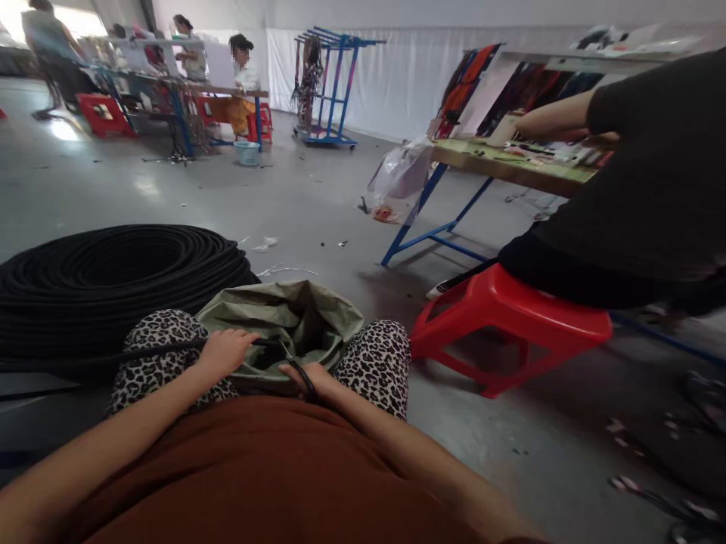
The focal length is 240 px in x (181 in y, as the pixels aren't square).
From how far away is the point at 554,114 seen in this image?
57.9 centimetres

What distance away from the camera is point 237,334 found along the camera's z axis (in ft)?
1.38

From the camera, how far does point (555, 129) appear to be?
0.64 metres

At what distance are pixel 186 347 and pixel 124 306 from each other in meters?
0.36

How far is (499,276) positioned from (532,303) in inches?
4.86

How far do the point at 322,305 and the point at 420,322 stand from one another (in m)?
0.43

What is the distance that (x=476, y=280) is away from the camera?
83.3 cm

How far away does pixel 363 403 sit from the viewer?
1.213 ft

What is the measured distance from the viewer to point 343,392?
15.20 inches

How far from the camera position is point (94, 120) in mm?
2106

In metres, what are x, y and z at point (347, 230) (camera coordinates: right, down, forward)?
(-0.126, -0.405, 1.749)

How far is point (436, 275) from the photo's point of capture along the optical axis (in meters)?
1.50

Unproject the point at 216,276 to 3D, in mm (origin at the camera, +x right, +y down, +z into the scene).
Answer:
(-500, 22, 741)

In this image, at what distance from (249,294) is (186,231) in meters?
0.44

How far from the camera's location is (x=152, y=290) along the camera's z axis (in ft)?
2.07

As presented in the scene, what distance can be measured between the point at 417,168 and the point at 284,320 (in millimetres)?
887

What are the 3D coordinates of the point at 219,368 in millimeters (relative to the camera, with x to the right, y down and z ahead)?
(-227, 203, 347)

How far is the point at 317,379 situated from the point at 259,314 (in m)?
0.39
